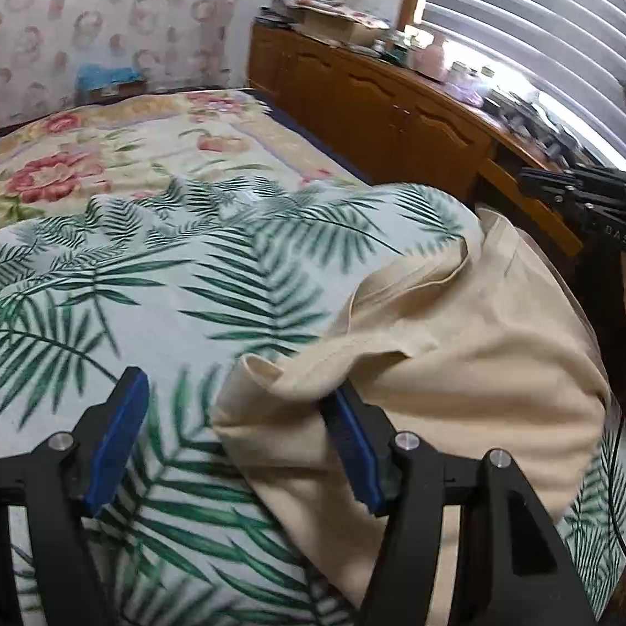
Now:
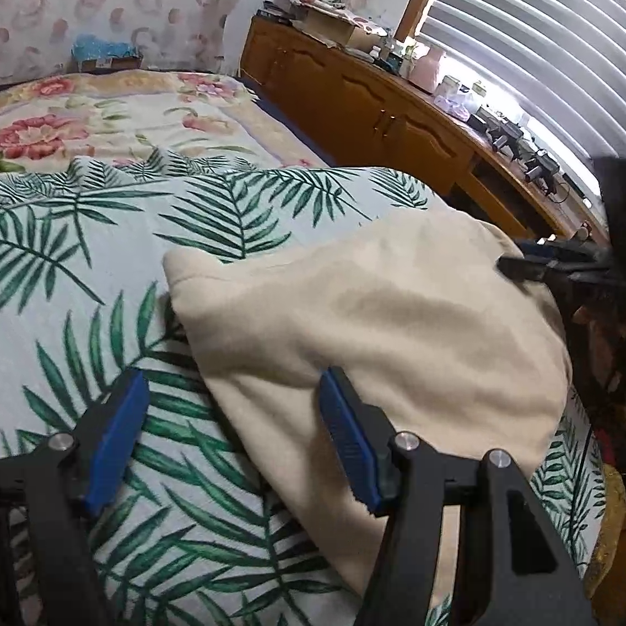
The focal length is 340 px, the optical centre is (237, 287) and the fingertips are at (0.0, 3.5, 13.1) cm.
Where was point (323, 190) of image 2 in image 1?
[349, 228]
